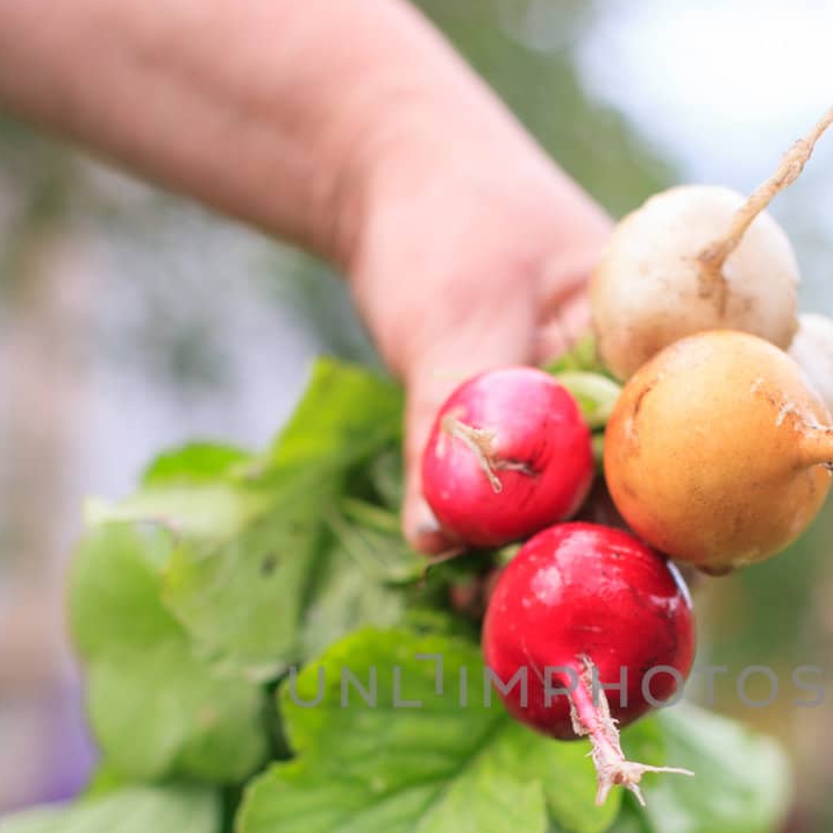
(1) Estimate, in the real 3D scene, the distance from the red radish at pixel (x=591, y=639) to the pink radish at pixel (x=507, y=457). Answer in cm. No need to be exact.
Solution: 3
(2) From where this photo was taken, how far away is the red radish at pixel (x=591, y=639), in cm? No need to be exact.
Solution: 28
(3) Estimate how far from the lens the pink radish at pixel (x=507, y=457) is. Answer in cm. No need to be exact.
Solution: 30
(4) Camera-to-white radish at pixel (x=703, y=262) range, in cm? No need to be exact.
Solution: 31
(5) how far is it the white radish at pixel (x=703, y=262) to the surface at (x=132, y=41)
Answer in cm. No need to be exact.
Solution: 16
